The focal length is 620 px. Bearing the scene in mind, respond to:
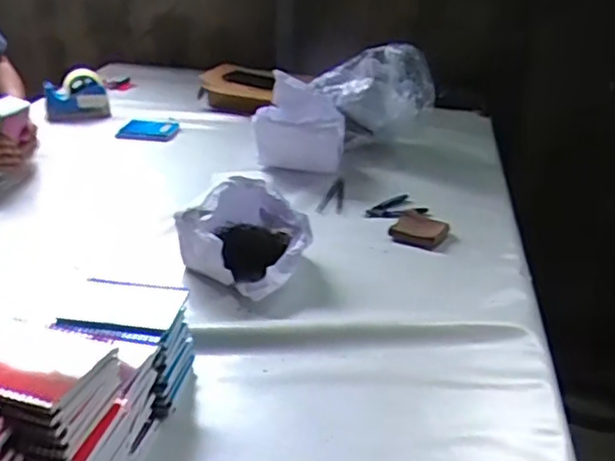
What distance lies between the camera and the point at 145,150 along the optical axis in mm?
1577

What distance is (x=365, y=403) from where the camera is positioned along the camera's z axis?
75.4 cm

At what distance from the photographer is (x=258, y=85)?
183.0cm

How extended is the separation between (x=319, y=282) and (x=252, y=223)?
0.182 m

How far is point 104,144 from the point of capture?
1.582 m

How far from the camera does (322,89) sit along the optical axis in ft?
4.938

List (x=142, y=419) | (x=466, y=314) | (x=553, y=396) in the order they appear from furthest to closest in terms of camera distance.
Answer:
(x=466, y=314) > (x=553, y=396) > (x=142, y=419)

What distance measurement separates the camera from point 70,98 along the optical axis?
166.0 centimetres

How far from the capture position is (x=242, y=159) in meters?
1.410

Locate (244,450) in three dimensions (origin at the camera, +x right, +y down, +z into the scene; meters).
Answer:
(-0.070, 0.244, 0.695)

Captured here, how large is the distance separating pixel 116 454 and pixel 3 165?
93.1 cm

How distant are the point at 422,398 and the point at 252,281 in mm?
326

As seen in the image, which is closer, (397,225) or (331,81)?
(397,225)

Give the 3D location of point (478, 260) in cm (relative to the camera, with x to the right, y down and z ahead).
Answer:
(29.7, 5.2, 108.8)

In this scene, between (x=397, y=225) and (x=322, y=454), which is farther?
(x=397, y=225)

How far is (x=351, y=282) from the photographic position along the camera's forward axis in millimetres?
990

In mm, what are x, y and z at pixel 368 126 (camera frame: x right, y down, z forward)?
(147, -250, 1501)

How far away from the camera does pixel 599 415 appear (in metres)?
2.004

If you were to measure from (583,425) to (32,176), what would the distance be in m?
1.784

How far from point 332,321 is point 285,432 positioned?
0.209 metres

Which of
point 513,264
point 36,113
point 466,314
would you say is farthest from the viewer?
point 36,113

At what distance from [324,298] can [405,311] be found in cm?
12.4

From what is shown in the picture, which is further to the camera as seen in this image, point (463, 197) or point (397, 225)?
point (463, 197)
